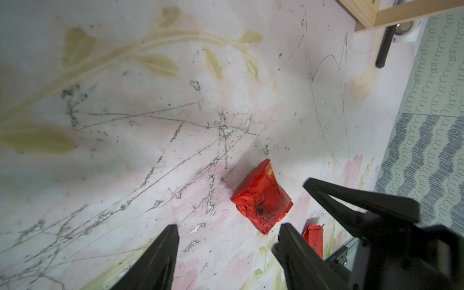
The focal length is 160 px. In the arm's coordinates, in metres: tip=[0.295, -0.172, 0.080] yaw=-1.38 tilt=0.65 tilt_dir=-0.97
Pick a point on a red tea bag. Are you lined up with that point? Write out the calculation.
Red tea bag: at (261, 199)
Spot straight below the gripper: (187, 186)
Offset right in the image ≈ 0.064 m
Offset up in the image ≈ -0.021 m
Image right, in the arm's axes = (cos(yaw), sin(yaw)) = (cos(-1.38), sin(-1.38)) = (0.190, -0.982)
Image up, in the arm's axes = (-sin(yaw), cos(yaw)) = (0.982, 0.190)
Move = offset right * image right + offset up * image up = 0.064 * (0.190, -0.982) + (-0.021) * (0.982, 0.190) = (-0.008, -0.067) m
Target = tip + move = (0.295, -0.172) + (-0.008, -0.067) = (0.287, -0.239) m
Distance to move = sqrt((-0.008)^2 + (-0.067)^2) = 0.067 m
Lined up (within 0.02 m)? 0.067 >= 0.02, so no
